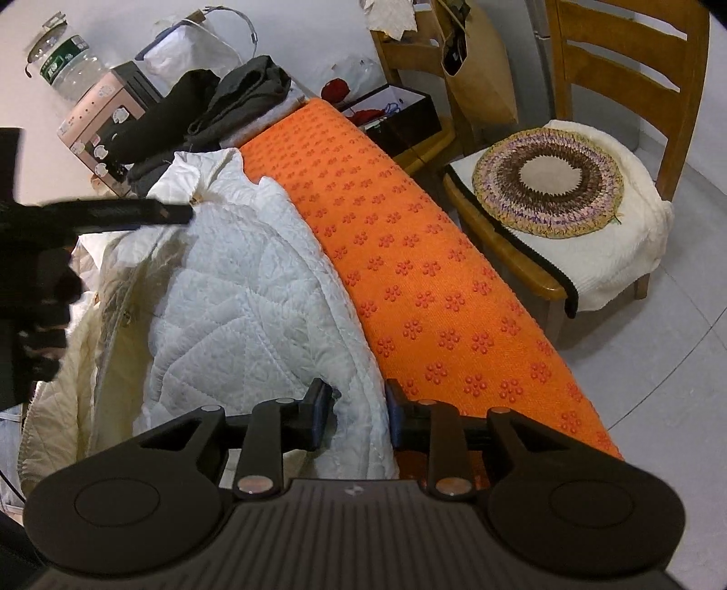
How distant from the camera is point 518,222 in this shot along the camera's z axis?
1.920 ft

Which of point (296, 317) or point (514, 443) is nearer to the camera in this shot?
point (514, 443)

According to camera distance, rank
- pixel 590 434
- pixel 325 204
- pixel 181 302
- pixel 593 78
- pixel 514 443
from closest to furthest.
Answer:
pixel 514 443 → pixel 590 434 → pixel 181 302 → pixel 325 204 → pixel 593 78

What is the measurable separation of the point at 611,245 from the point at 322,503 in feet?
2.157

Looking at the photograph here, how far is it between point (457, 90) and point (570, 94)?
30.9cm

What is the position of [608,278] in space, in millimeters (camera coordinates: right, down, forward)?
(456, -47, 480)

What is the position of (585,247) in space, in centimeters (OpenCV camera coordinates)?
(42.0, -10.5, 50.3)

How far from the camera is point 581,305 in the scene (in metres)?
0.511

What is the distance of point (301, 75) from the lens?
972 millimetres

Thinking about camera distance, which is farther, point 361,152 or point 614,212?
point 614,212

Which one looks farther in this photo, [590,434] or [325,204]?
[325,204]

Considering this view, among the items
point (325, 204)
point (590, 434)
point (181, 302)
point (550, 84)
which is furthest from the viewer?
point (550, 84)

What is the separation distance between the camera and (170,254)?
0.201 meters

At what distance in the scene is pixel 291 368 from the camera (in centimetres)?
15.0

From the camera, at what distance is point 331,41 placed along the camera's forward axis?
35.71 inches

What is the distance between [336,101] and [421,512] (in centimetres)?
113.8

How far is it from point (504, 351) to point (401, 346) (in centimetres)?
5.6

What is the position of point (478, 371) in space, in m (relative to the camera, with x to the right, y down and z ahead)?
(0.061, 0.032, 0.156)

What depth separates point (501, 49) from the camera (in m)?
0.674

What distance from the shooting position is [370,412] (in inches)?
4.62

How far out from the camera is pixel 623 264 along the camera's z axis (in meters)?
0.474

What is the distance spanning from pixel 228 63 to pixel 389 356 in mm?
874

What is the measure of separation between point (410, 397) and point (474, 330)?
4.8cm
